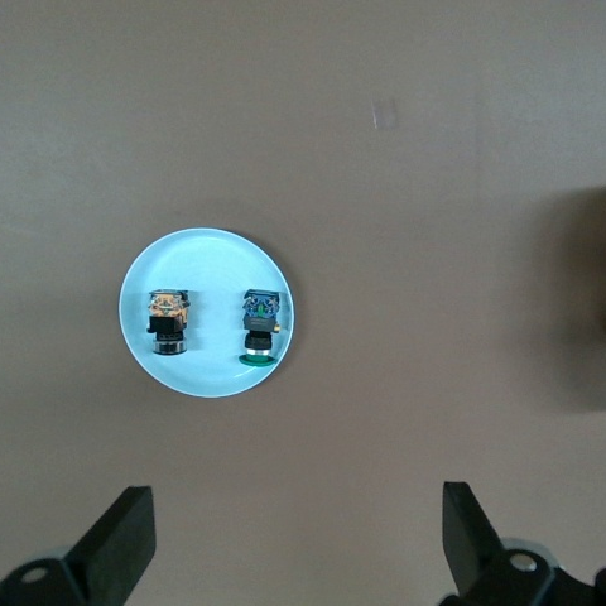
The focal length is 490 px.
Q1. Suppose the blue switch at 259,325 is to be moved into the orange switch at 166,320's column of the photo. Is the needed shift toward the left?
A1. yes

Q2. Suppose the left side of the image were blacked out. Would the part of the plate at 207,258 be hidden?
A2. yes

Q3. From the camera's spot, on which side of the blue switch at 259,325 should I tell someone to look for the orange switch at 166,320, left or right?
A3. left

